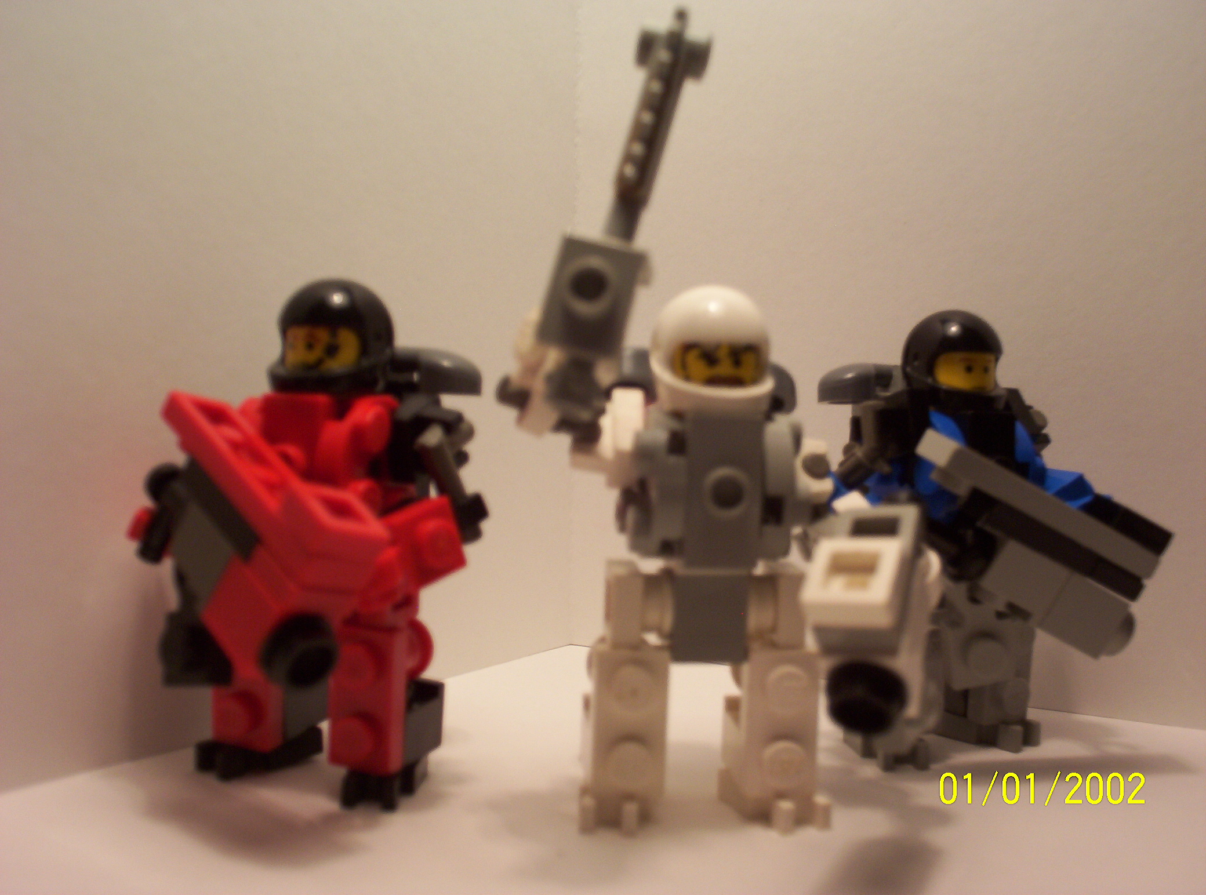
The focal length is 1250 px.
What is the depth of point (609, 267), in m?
0.117
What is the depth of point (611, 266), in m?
0.117
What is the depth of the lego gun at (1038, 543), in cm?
15.4
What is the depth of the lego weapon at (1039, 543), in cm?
15.4
